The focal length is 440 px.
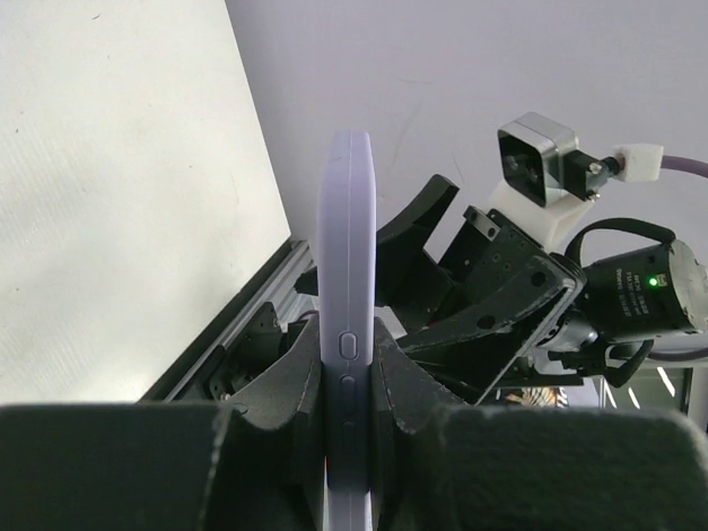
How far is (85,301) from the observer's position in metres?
0.383

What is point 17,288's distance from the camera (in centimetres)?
32.9

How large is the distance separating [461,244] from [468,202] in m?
0.494

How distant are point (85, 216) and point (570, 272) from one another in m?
0.391

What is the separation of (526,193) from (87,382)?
0.380m

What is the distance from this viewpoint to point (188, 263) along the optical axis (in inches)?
20.65

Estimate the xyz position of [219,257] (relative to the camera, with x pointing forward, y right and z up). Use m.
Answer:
(0.589, -0.178, 0.011)

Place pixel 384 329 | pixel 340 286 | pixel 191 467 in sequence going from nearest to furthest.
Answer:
pixel 191 467 < pixel 340 286 < pixel 384 329

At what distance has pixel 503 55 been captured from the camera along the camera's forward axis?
658mm

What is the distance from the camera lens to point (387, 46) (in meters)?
0.688

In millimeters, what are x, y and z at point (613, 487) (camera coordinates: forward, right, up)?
(30, 18, -15)

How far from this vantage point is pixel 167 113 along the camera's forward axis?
516 millimetres

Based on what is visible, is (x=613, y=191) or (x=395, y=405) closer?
(x=395, y=405)

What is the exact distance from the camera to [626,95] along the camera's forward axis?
2.101 ft

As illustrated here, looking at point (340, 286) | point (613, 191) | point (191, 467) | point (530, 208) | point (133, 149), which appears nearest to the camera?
point (191, 467)

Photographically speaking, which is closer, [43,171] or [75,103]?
[43,171]

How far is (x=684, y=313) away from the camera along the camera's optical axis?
0.246m

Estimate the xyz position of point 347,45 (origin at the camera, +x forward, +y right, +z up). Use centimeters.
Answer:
(69.9, -1.0, 34.5)

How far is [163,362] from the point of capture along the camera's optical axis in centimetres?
46.8

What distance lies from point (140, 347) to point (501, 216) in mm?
363

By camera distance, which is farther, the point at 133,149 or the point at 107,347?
the point at 133,149

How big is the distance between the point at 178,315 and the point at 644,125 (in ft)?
2.289

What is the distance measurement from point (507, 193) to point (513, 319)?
3.75 inches
